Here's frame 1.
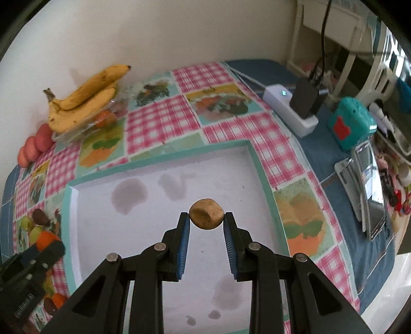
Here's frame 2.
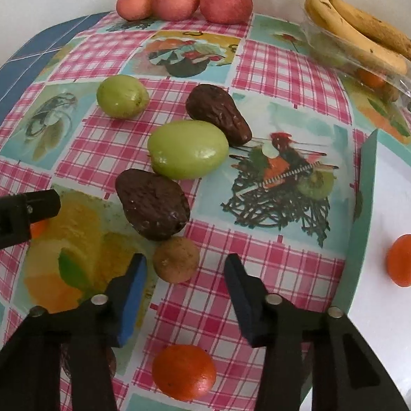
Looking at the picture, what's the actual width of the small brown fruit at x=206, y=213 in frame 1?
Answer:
0.025 meters
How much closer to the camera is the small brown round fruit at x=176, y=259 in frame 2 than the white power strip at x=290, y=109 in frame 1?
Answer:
0.115 meters
